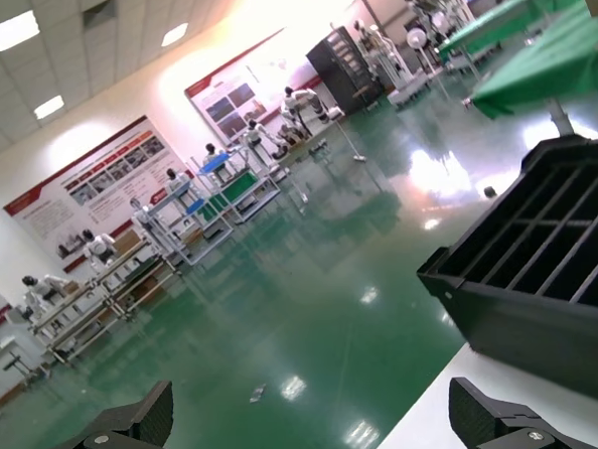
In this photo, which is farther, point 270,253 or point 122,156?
point 122,156

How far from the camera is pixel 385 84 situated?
7242 millimetres

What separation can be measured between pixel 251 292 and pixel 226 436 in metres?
1.77

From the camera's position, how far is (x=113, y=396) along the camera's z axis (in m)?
3.93

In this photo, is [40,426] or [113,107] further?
[113,107]

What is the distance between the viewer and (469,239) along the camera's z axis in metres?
0.57

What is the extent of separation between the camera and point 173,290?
234.86 inches

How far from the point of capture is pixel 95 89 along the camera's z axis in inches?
274.79

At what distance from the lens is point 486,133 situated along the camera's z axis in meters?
3.59

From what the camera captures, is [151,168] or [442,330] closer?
[442,330]

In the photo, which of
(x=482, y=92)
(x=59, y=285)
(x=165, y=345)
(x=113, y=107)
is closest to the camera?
(x=482, y=92)

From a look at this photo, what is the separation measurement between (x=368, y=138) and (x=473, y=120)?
2.16m

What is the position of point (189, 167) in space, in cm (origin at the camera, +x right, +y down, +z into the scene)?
(-209.4, -109.1, 757.5)

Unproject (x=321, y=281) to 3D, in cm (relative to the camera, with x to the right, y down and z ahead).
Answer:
(18.9, 47.3, 329.9)

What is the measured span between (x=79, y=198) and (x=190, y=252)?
7.398 feet

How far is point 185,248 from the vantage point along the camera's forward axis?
22.289 feet

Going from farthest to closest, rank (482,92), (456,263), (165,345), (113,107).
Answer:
1. (113,107)
2. (165,345)
3. (482,92)
4. (456,263)

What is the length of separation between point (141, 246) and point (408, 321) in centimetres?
516.4

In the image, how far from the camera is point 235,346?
3.28 metres

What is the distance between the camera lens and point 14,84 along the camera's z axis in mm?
5431

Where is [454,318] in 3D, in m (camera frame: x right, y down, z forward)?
(0.220, 0.133, 0.557)

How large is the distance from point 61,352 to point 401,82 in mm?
6933

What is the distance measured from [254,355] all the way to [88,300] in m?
4.54
